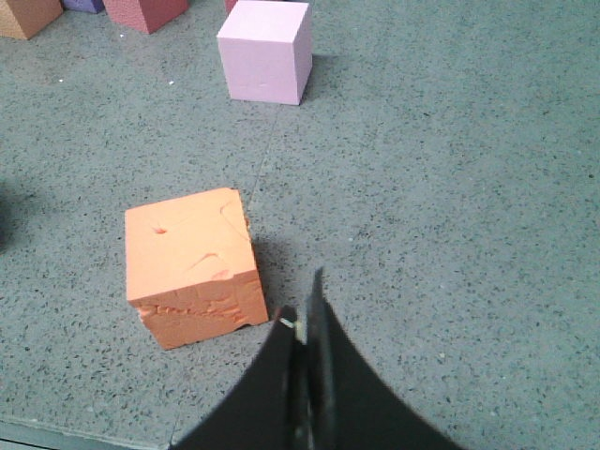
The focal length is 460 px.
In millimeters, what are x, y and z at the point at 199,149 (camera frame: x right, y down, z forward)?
(-79, -52, 374)

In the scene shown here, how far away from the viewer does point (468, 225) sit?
31.1cm

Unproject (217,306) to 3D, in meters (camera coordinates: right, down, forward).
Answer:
(-0.042, 0.049, 0.245)

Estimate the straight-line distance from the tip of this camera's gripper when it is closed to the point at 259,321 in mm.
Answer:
158

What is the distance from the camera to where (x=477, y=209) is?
31.9cm

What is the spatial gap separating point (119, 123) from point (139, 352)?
0.707 feet

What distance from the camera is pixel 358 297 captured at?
28.1cm

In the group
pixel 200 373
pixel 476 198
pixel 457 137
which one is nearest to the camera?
pixel 200 373

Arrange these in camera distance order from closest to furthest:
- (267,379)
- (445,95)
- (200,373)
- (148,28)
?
(267,379) < (200,373) < (445,95) < (148,28)

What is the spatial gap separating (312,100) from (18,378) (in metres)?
0.293

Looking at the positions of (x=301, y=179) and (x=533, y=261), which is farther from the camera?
(x=301, y=179)

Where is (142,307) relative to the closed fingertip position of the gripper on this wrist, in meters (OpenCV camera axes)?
(-0.079, 0.014, 0.112)

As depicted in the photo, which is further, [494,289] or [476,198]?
[476,198]

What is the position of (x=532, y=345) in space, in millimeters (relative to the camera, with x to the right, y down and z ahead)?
(130, 72, 257)

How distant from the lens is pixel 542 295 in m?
0.275

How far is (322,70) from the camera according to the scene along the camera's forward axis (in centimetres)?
43.2

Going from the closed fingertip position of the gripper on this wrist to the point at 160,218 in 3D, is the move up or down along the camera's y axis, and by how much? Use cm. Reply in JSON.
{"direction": "up", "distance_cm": 2.9}

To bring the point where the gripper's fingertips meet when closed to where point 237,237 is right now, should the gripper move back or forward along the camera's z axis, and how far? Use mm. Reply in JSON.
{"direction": "forward", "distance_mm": 125}

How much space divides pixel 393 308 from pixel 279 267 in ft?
0.247

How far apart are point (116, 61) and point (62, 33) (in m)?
0.095

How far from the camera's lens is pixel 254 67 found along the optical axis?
38.0cm

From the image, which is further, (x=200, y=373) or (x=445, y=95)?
(x=445, y=95)

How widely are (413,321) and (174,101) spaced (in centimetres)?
28.1

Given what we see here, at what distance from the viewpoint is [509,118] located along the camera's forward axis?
1.231ft

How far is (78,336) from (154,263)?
8.7 centimetres

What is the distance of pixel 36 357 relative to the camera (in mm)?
270

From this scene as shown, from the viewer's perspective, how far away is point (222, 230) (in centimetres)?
24.5
